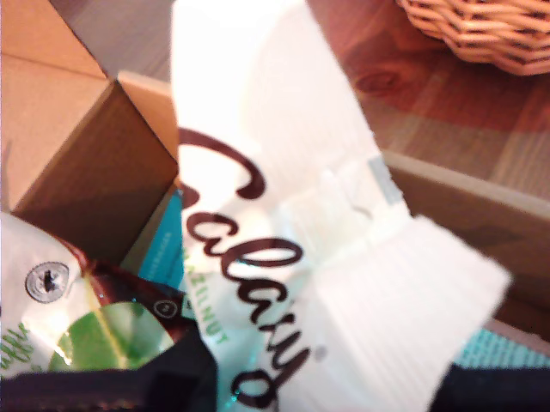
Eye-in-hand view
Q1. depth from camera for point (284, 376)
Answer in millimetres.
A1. 70mm

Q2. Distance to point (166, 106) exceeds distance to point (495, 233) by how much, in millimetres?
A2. 28mm

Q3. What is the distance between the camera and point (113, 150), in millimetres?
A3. 159mm

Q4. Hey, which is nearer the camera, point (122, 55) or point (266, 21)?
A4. Point (266, 21)

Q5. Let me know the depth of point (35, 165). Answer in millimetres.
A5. 141mm

